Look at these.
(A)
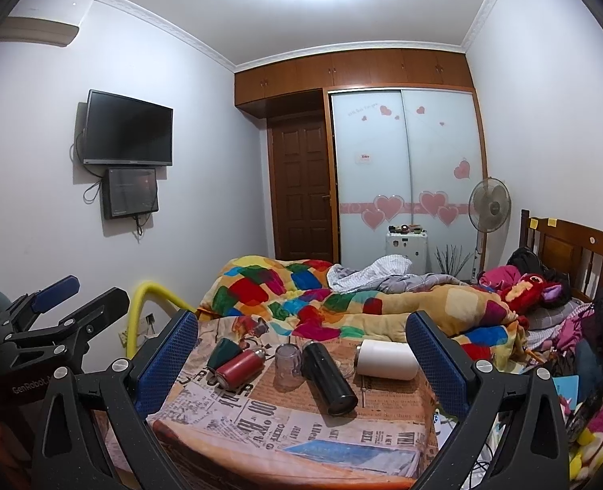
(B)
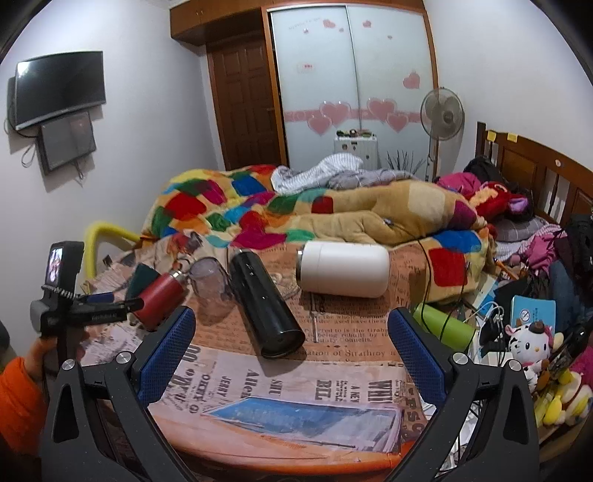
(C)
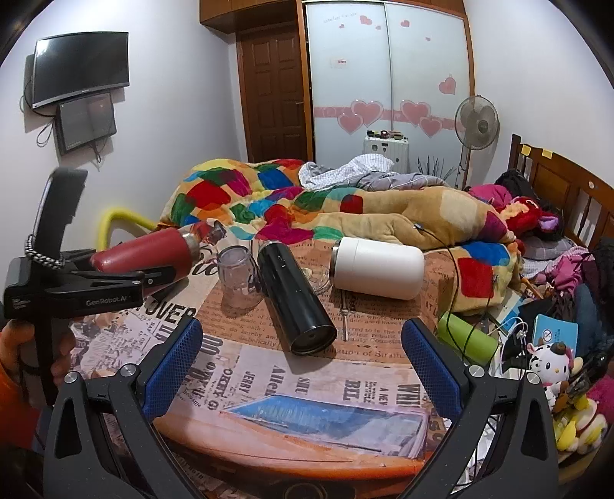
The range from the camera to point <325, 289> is 39.8 centimeters.
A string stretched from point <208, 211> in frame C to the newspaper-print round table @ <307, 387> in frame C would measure 68.1 centimeters.
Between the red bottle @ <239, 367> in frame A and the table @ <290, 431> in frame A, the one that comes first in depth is the table.
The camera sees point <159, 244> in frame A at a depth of 155.7 centimeters.
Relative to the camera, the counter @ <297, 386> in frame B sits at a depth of 25.6 centimeters.
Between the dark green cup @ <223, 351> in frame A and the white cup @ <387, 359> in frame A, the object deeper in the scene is the dark green cup.
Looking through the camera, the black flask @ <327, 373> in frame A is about 46.1 centimeters away.
